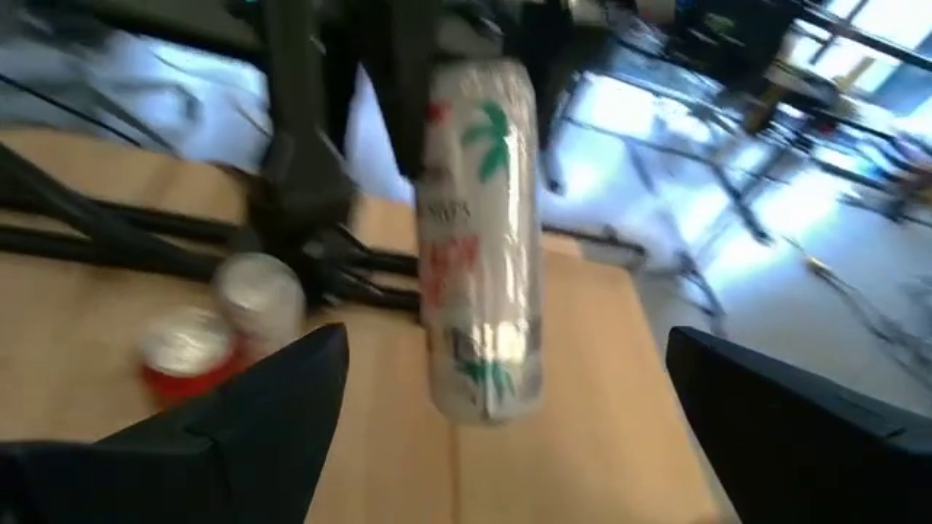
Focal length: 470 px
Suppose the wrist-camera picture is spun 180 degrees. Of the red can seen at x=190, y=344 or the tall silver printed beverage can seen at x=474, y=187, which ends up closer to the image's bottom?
the tall silver printed beverage can

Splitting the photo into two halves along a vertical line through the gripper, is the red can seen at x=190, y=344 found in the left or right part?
left

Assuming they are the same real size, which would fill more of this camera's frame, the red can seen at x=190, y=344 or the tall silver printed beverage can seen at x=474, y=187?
the tall silver printed beverage can

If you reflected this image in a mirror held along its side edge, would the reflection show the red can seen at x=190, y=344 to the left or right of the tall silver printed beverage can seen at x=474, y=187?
right

